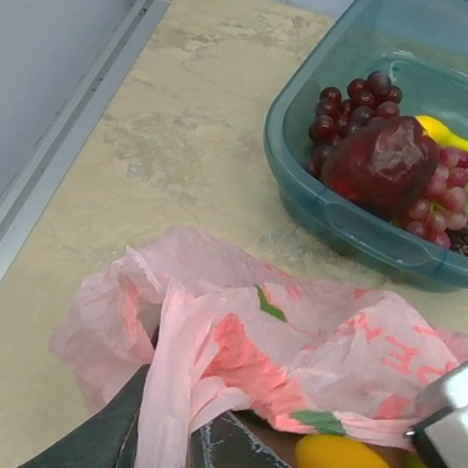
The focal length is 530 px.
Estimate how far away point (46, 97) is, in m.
0.54
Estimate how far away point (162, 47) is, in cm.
58.3
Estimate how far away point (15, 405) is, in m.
0.38
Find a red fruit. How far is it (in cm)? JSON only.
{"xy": [377, 170], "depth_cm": 38.3}
